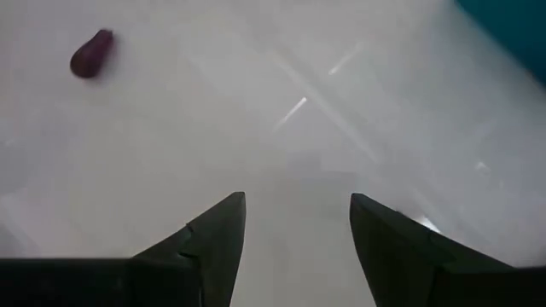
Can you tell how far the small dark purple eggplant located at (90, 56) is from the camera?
28.8 cm
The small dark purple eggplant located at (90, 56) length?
5.7 cm
